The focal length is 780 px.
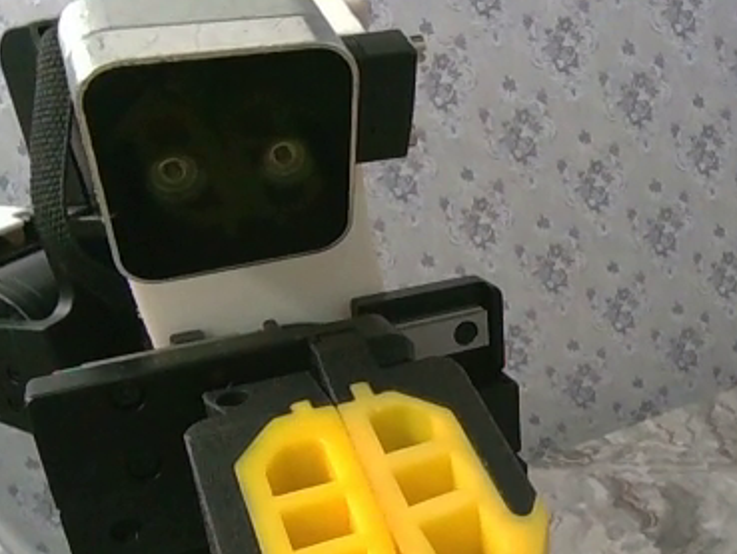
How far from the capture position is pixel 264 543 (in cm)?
11.6

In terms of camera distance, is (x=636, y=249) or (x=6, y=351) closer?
(x=6, y=351)

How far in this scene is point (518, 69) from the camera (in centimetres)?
70.6

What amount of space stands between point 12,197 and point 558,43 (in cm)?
48.5

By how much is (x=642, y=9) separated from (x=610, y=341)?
313mm

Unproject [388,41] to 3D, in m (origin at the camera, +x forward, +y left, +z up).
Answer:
(0.137, -0.004, 0.040)

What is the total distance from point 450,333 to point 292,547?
0.075 metres

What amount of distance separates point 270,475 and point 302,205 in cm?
4.7

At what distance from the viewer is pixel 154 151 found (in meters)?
0.126

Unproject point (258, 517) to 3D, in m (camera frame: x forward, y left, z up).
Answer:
(0.120, 0.017, -0.037)

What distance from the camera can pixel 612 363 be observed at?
776 millimetres

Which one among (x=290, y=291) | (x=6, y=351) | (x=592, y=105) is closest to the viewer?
(x=290, y=291)

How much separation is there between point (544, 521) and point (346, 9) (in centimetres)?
9.4

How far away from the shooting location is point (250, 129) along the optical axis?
130mm

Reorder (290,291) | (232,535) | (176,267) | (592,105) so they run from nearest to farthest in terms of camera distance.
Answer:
(232,535), (176,267), (290,291), (592,105)

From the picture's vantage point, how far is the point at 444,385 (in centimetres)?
14.3

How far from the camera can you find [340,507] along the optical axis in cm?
12.3

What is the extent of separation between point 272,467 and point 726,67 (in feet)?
2.383

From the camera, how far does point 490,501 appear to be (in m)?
0.122

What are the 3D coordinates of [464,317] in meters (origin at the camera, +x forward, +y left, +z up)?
(0.177, -0.022, -0.009)

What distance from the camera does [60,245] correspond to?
0.244 m

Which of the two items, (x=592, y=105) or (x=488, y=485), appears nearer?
(x=488, y=485)

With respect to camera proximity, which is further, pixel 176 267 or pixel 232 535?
pixel 176 267
